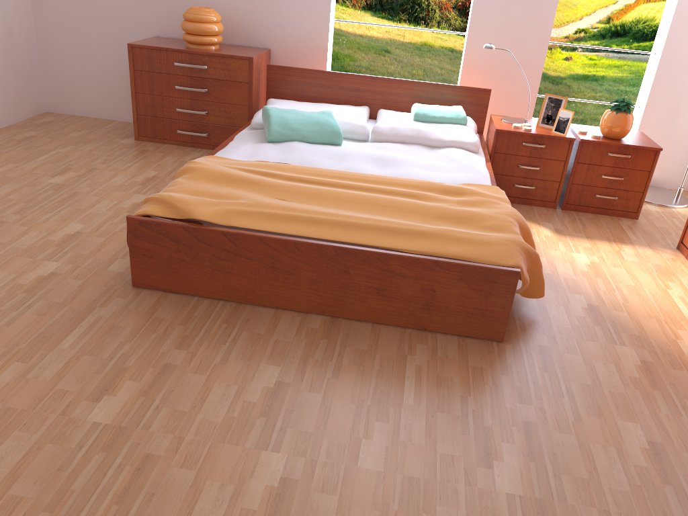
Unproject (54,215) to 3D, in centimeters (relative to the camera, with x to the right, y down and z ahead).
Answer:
(-138, -20, 284)

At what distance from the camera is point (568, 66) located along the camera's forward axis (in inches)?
220

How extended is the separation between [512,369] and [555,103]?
1.94 m

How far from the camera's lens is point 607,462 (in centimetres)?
168

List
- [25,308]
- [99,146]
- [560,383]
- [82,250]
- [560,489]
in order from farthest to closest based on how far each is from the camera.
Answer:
[99,146] → [82,250] → [25,308] → [560,383] → [560,489]

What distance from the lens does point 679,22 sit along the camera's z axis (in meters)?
3.60

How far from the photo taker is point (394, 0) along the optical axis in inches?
224

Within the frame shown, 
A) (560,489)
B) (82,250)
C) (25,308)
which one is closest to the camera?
(560,489)

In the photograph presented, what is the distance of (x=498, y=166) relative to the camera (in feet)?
11.3

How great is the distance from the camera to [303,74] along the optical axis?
3810 millimetres

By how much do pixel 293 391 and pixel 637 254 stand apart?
2047 millimetres

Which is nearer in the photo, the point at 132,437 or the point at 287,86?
the point at 132,437

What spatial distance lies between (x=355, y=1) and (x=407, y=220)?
13.5ft

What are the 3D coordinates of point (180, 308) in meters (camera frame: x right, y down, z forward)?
(-0.61, 0.19, 2.20)

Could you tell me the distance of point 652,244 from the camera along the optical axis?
123 inches

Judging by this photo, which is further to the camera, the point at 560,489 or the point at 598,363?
the point at 598,363

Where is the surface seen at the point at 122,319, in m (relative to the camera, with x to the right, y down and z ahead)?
(-0.78, 0.22, 2.11)

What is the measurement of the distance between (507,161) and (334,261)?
1705 mm

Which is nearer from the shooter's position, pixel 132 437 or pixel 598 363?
pixel 132 437

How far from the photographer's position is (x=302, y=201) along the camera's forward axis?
2388 millimetres

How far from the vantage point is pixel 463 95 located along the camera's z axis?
3.72 meters

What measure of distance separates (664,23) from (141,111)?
337cm

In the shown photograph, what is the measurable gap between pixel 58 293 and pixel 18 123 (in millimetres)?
2466
